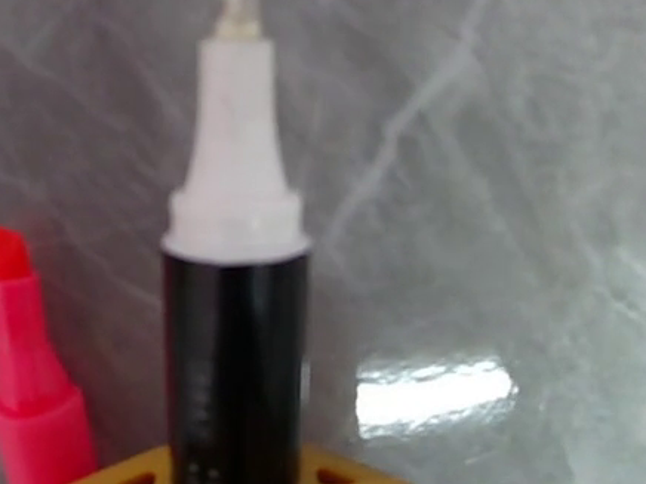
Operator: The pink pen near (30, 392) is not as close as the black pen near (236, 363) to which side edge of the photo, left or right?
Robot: right
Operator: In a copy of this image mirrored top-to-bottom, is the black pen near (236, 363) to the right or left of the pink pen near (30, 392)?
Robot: right
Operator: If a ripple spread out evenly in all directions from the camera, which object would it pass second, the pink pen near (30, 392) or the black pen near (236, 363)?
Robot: the pink pen
